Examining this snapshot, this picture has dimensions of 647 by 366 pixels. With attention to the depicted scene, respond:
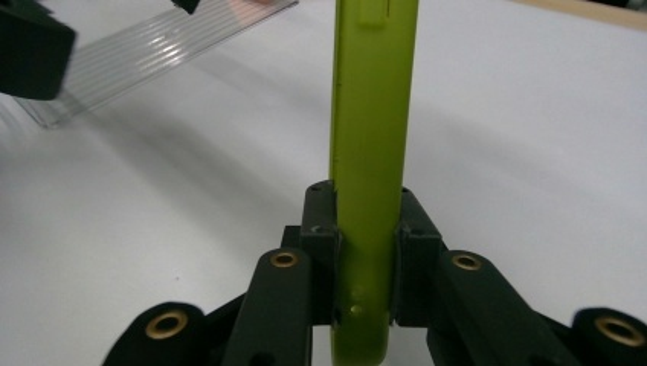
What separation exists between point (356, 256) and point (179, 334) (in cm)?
4.1

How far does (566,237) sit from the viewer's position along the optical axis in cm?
15.7

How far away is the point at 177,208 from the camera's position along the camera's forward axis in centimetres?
17.8

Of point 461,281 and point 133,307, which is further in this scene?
point 133,307

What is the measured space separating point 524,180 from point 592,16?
27.9 centimetres

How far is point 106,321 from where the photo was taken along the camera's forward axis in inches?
5.58

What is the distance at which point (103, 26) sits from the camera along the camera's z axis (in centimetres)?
33.0

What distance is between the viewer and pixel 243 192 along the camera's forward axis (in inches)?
7.17

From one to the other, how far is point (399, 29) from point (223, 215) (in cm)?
13.4

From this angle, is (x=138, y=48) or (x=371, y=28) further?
(x=138, y=48)

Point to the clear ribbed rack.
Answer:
[154,52]

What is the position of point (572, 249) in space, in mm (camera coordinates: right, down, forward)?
(116, 31, 153)

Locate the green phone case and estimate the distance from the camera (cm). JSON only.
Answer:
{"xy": [370, 153], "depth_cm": 7.5}

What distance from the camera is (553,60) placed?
250 mm

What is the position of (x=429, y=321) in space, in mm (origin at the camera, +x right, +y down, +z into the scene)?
(25, 32, 77)

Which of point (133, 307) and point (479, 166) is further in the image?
point (479, 166)

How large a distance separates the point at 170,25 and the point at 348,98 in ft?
1.048

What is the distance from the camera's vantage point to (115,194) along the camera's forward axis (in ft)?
0.612

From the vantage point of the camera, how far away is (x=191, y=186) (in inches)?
7.36
